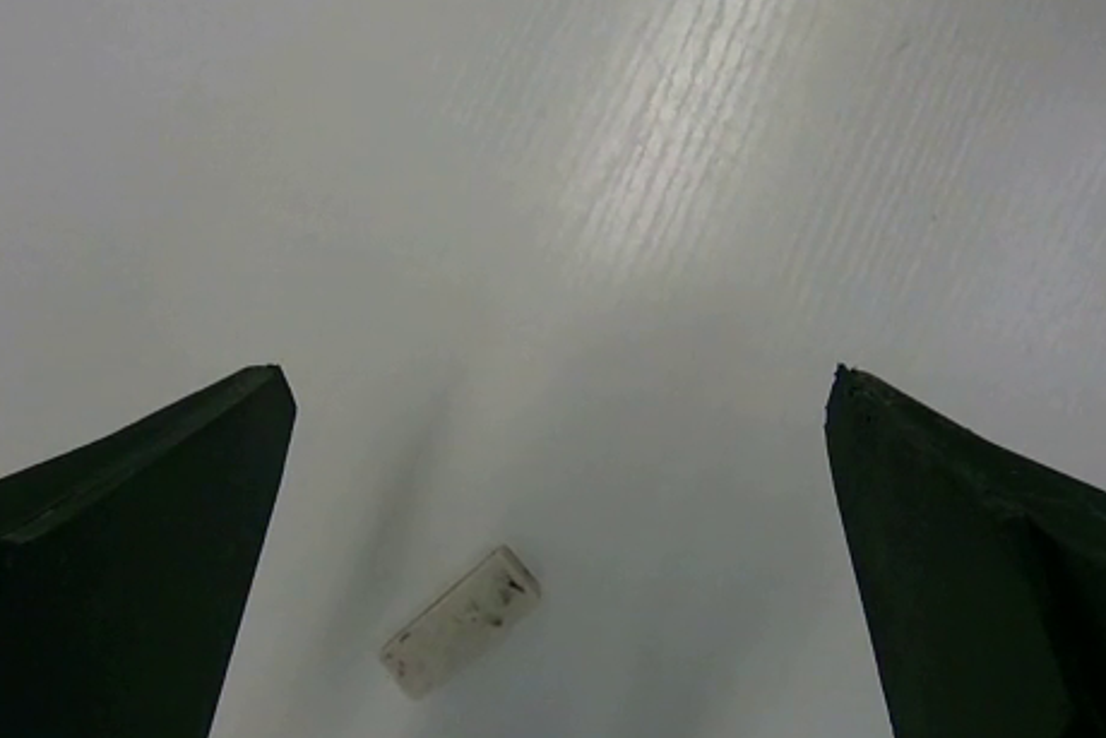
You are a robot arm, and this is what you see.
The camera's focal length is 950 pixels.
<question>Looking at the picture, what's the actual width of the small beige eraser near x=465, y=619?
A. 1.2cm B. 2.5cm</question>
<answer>B. 2.5cm</answer>
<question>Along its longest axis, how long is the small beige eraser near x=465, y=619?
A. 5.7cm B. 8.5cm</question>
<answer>A. 5.7cm</answer>
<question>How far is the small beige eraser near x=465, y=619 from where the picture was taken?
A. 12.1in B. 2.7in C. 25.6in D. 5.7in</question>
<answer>A. 12.1in</answer>
